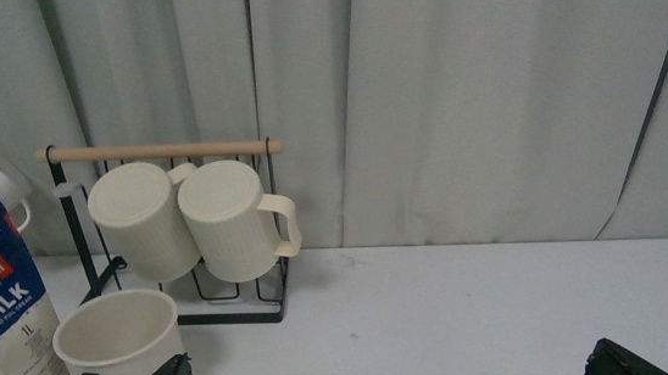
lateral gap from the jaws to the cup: Left 0.197 meters.
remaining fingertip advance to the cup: 0.263 meters.
